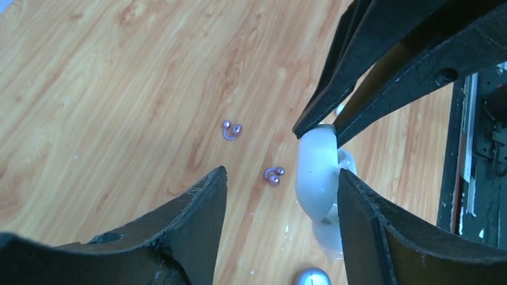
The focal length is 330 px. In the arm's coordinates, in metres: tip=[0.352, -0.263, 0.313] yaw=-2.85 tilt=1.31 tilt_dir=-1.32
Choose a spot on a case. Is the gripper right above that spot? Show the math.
Case: pixel (316, 179)
Going straight down, the gripper lands at: (247, 243)
Gap right in the image ≈ 0.016 m
Gap up in the image ≈ -0.003 m
Image right, in the arm's axes = (cos(yaw), sin(yaw)) = (cos(-2.85), sin(-2.85)) = (-0.958, -0.287)
Image up, in the arm's axes = (-sin(yaw), cos(yaw)) = (0.287, -0.958)
Move = gap right * image right + gap up * image up = 0.016 * (-0.958, -0.287) + (-0.003) * (0.287, -0.958) = (-0.016, -0.002) m
Goal = tip + move = (0.352, -0.263) + (-0.016, -0.002) = (0.336, -0.265) m
Distance to move = sqrt((-0.016)^2 + (-0.002)^2) = 0.016 m
Lined up (within 0.02 m)? 0.016 < 0.02, so yes
